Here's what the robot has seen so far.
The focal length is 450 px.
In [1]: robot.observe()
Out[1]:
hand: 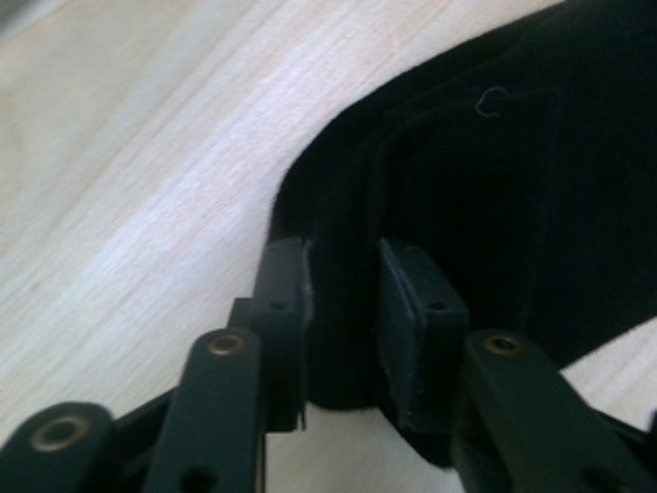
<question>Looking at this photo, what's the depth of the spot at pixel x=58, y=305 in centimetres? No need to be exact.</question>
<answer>11 centimeters</answer>
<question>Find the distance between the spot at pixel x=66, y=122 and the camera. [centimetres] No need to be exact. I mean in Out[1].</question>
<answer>12 centimeters</answer>
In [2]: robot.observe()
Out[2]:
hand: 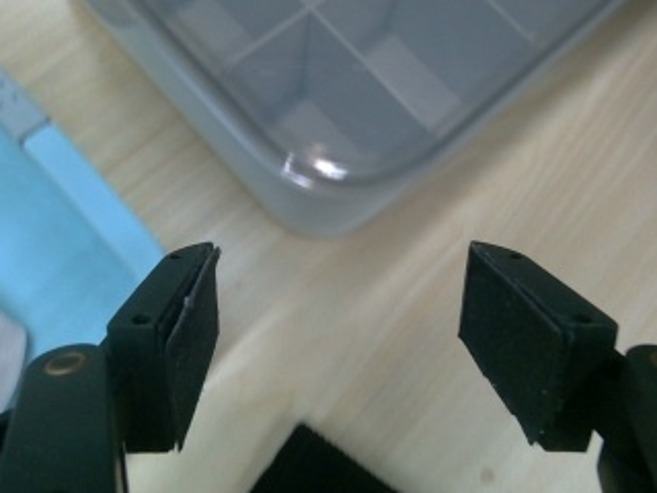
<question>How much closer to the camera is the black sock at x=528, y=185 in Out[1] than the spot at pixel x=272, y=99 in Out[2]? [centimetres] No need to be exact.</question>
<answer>12 centimeters</answer>
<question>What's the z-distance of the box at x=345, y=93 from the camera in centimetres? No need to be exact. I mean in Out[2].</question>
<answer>23 centimeters</answer>
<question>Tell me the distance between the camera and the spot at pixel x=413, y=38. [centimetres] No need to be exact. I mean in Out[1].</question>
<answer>13 centimeters</answer>
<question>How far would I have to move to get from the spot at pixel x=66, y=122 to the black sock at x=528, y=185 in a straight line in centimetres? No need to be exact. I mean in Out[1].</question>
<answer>12 centimeters</answer>
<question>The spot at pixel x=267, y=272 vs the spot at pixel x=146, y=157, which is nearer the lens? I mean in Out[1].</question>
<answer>the spot at pixel x=267, y=272</answer>
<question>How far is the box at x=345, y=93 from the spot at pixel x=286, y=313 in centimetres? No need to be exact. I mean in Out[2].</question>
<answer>11 centimeters</answer>
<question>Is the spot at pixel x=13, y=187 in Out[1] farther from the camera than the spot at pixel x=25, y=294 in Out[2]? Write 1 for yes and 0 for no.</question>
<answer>0</answer>
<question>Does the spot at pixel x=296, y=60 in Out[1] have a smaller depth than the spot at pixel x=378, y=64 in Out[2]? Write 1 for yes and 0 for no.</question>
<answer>1</answer>
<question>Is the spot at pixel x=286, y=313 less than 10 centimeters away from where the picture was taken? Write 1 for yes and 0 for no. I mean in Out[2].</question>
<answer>0</answer>
